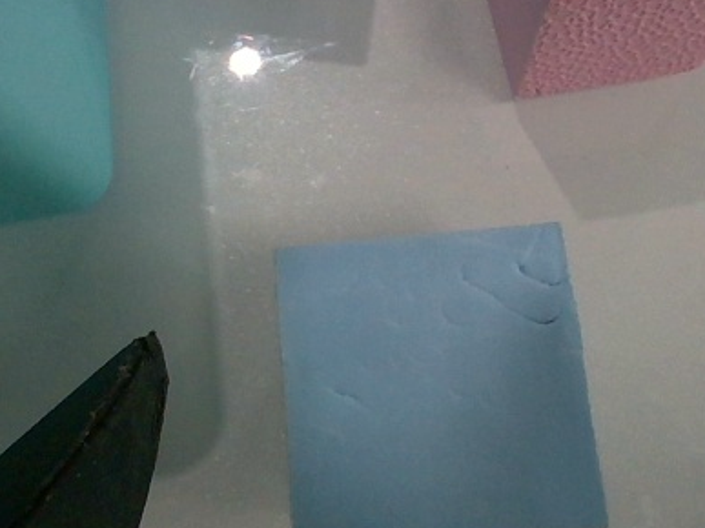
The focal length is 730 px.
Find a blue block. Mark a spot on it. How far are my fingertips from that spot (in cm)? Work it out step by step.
Where the fingertips would meet: pixel (438, 326), depth ≈ 10.2 cm
Blue block: pixel (438, 403), depth ≈ 14.1 cm
Forward = object depth − fingertip depth = 14.1 − 10.2 = 3.9 cm
Right of the fingertips ≈ 0.3 cm
Down from the fingertips ≈ 2.3 cm
Distance = √(forward² + right² + down²) = √(3.9² + 0.3² + 2.3²) = 4.5 cm
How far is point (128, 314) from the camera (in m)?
0.216
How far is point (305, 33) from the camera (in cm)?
24.7
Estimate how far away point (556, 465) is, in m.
0.136
